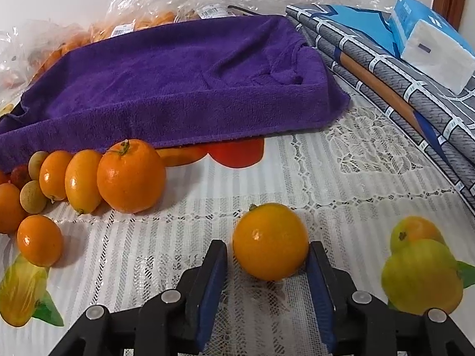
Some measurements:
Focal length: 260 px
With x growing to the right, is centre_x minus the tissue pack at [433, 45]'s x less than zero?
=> yes
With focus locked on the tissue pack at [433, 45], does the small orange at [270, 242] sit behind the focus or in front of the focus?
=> in front of the focus
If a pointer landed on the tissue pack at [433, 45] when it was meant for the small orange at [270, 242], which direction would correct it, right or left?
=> left
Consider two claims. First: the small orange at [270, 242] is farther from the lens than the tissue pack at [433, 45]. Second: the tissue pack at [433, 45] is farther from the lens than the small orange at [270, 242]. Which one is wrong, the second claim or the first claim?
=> the first claim
